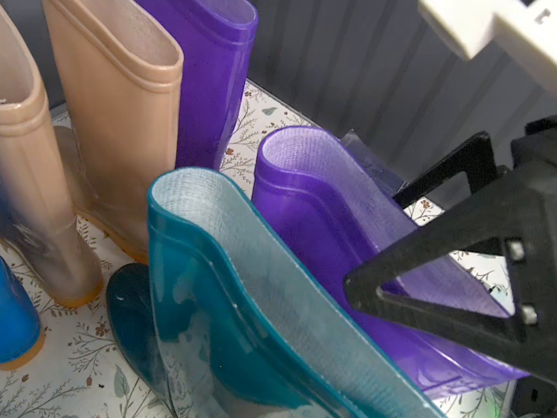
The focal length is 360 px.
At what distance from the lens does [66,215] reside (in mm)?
263

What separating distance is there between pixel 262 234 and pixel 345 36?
544 millimetres

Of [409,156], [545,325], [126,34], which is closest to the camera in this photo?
[545,325]

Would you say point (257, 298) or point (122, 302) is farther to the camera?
point (122, 302)

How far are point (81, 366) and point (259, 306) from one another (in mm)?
296

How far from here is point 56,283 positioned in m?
0.341

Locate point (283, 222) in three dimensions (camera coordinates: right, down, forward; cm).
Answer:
(0.2, 0.8, 21.3)

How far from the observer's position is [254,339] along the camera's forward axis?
0.469ft

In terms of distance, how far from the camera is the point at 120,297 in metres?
0.358

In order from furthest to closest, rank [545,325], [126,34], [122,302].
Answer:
[122,302], [126,34], [545,325]

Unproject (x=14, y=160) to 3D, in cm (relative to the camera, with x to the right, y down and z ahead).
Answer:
(-15.5, -2.7, 20.0)

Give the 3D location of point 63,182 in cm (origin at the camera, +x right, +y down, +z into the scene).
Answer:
(-15.1, -1.7, 24.2)

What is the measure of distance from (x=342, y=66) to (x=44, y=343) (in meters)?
0.585

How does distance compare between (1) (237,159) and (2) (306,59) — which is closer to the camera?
(1) (237,159)

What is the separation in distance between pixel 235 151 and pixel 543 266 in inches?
19.75

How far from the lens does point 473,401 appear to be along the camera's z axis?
429 millimetres

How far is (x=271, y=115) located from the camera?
2.149 ft

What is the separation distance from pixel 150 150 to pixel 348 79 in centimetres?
46.5

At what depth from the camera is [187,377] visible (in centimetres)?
21.4

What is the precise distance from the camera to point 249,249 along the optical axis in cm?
15.8

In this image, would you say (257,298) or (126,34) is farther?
(126,34)

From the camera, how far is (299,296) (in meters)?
0.152

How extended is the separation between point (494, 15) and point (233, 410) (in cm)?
19.5
